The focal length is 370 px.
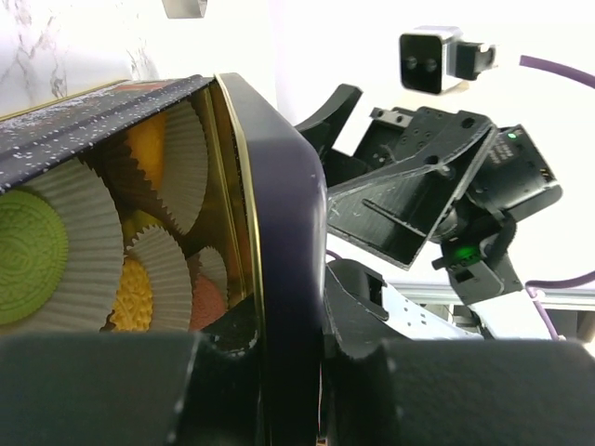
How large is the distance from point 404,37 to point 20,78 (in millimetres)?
233

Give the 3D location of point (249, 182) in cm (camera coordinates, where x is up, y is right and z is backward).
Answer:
(0.8, -1.0, -6.6)

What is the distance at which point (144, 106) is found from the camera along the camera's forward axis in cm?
14.3

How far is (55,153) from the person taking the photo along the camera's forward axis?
97 millimetres

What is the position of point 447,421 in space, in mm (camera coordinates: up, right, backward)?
(-16, 12, -30)

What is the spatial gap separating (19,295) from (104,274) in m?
0.029

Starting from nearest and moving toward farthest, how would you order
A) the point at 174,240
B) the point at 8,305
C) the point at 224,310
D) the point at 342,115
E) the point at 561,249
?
the point at 8,305
the point at 174,240
the point at 224,310
the point at 342,115
the point at 561,249

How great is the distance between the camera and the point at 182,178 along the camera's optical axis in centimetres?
21.9

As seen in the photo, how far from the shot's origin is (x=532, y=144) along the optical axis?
0.269 m

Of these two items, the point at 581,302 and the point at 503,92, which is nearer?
the point at 503,92

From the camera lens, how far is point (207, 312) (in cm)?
24.0

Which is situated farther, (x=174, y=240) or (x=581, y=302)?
(x=581, y=302)

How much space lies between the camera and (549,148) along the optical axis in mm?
592

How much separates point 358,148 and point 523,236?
539 mm

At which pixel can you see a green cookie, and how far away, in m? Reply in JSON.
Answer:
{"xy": [28, 255], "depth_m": 0.122}

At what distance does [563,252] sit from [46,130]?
0.817 metres

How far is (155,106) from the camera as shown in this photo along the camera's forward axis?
0.476 ft

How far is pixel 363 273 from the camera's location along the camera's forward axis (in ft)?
1.409
